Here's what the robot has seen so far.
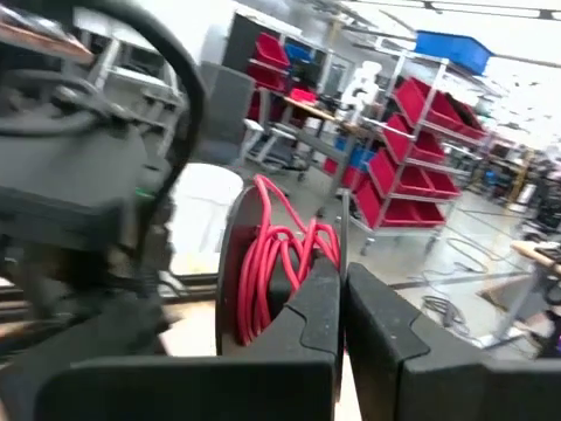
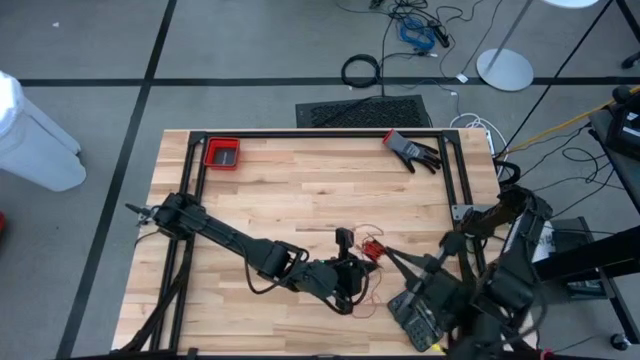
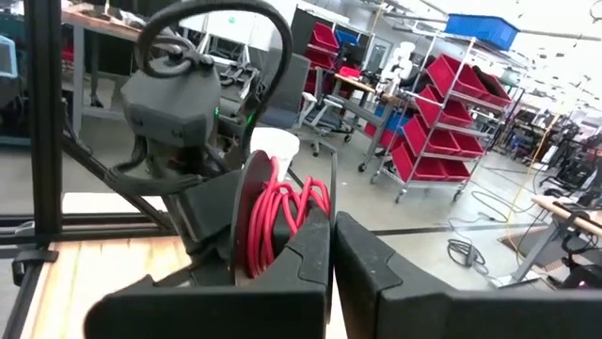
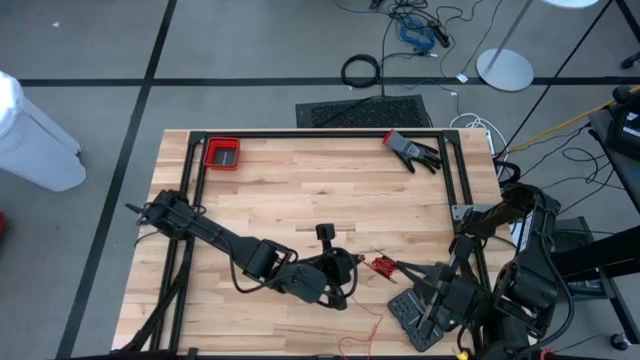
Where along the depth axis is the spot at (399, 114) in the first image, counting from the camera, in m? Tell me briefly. The spot at (399, 114) in the first image sits about 3.40 m away.
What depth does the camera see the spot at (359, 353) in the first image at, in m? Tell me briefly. It's 0.08 m away.
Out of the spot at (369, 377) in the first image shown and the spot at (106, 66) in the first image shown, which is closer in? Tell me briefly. Should be the spot at (369, 377) in the first image shown.
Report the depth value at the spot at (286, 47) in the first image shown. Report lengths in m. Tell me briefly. It's roughly 5.16 m from the lens.
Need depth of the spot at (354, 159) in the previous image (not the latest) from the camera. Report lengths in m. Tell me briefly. Approximately 4.22 m.
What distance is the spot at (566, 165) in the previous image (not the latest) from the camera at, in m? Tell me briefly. Maybe 4.97 m.
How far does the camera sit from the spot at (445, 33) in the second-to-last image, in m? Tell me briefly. The camera is 3.11 m from the spot at (445, 33) in the second-to-last image.
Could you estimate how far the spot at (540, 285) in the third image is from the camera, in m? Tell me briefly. The spot at (540, 285) in the third image sits about 2.60 m away.
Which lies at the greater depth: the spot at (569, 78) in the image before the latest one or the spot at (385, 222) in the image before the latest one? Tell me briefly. The spot at (569, 78) in the image before the latest one, it's more distant.
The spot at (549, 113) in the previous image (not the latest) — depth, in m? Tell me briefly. It's about 5.01 m away.
